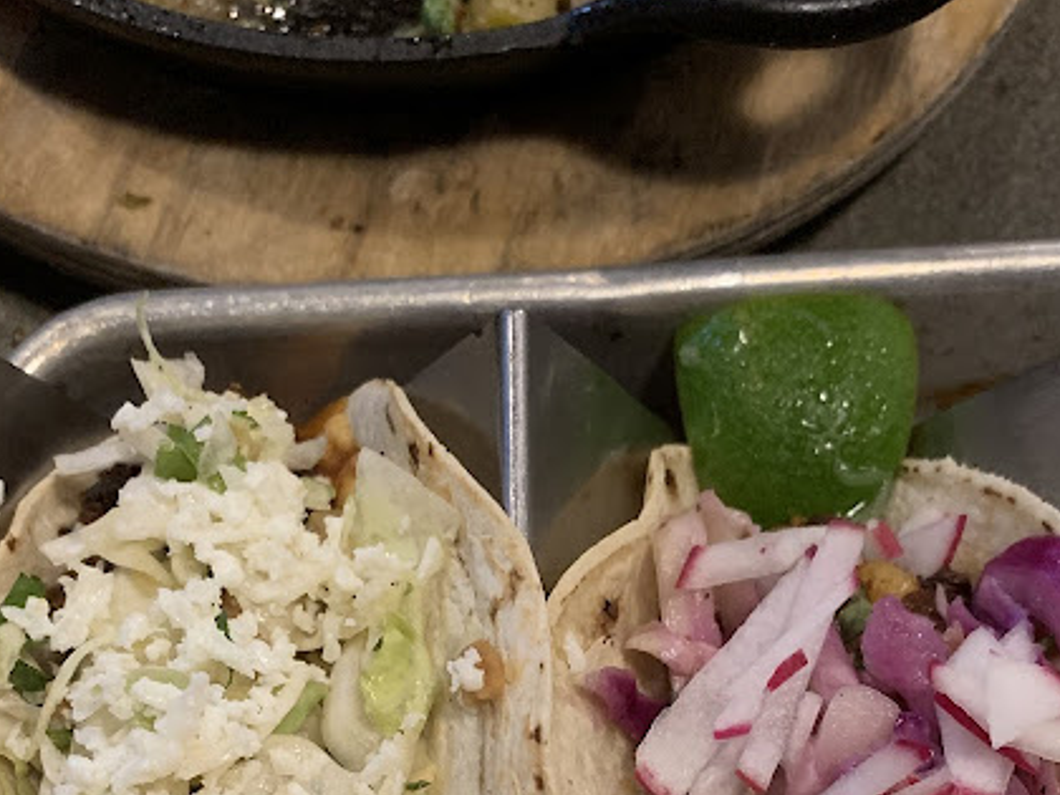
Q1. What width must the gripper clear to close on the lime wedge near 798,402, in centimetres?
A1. 3.4

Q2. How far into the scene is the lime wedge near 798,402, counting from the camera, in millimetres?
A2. 310

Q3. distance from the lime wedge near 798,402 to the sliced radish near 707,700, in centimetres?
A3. 4.8

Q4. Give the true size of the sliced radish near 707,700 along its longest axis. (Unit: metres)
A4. 0.040

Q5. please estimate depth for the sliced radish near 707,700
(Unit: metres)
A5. 0.301

